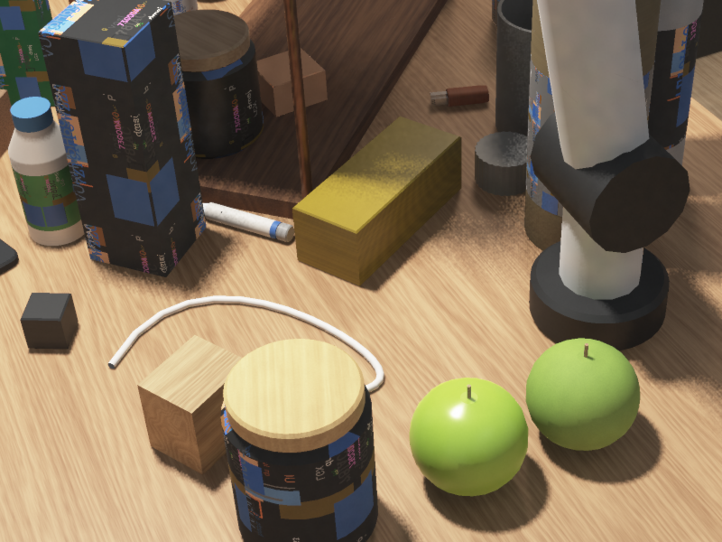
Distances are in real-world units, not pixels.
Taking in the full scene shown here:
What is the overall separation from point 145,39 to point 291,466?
34.3 cm

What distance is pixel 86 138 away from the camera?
96.7cm

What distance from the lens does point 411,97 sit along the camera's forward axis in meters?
1.211

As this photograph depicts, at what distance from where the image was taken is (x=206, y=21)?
1.099m

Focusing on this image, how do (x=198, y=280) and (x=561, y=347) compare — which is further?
(x=198, y=280)

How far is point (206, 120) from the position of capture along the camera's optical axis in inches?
42.86

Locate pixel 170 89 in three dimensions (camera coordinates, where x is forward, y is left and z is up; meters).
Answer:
(0.971, 0.140, 0.132)

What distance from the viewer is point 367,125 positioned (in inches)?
46.15

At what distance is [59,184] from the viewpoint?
3.392 ft

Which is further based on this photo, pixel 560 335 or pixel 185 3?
pixel 185 3

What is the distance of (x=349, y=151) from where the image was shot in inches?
44.79

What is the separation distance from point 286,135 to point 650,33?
35.3 cm

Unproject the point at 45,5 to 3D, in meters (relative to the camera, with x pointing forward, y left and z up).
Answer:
(1.194, 0.284, 0.238)

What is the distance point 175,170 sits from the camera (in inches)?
39.57

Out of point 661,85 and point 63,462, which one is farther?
point 661,85

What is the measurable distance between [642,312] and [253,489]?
1.040 feet

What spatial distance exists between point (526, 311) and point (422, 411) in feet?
0.606
